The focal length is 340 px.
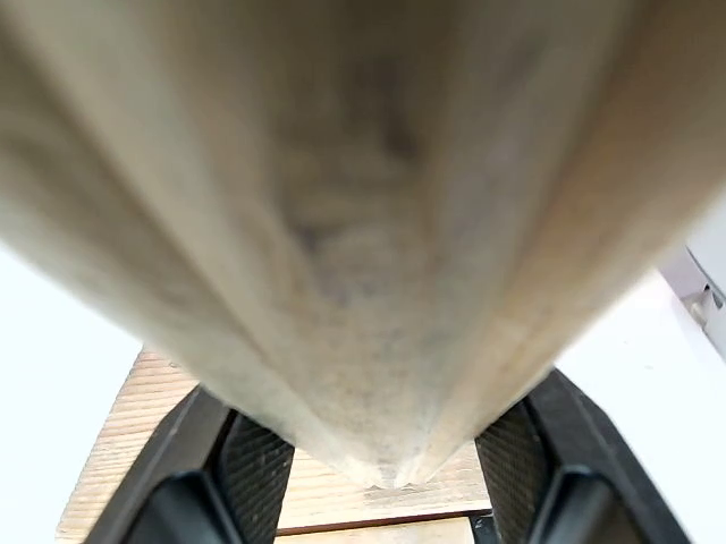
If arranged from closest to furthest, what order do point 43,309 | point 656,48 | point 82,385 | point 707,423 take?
point 656,48 < point 707,423 < point 82,385 < point 43,309

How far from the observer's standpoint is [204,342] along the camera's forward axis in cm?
5.2

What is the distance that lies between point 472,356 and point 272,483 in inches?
1.95

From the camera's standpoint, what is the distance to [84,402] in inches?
10.14

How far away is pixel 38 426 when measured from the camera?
24.8cm

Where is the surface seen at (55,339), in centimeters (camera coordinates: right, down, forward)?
(-28.4, 4.0, 30.5)

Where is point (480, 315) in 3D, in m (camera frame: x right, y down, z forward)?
(0.015, 0.003, 0.049)

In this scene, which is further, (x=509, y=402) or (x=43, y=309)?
(x=43, y=309)

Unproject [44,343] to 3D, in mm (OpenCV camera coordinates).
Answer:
(-292, 43, 303)

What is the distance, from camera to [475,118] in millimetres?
33

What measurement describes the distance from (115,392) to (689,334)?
0.420 meters

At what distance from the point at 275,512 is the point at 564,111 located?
0.276 feet

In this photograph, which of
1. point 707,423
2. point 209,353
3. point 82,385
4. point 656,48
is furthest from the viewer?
point 82,385

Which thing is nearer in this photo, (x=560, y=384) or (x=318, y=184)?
(x=318, y=184)

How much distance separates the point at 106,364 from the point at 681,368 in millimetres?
423

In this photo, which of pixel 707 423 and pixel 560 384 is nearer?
pixel 560 384

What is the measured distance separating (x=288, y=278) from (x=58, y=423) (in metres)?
0.314

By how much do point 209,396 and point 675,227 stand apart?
7.5 centimetres

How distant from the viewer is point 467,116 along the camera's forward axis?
0.032 m

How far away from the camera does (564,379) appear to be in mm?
65

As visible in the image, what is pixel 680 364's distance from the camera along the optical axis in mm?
228

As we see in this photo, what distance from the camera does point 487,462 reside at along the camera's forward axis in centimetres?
7.5

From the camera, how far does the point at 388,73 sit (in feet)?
0.099
